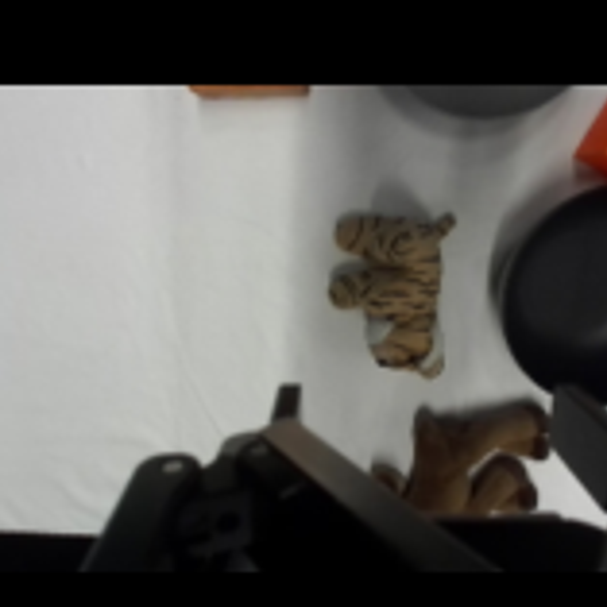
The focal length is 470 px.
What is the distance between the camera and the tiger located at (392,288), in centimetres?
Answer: It's about 37.9 centimetres away.
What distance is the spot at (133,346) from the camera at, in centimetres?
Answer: Around 45.9 centimetres.
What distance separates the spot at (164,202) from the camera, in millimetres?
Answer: It's 426 millimetres away.
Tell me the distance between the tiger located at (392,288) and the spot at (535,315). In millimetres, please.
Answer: It comes to 150 millimetres.
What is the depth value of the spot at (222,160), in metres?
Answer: Somewhere near 0.414 metres.
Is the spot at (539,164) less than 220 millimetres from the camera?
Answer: Nope
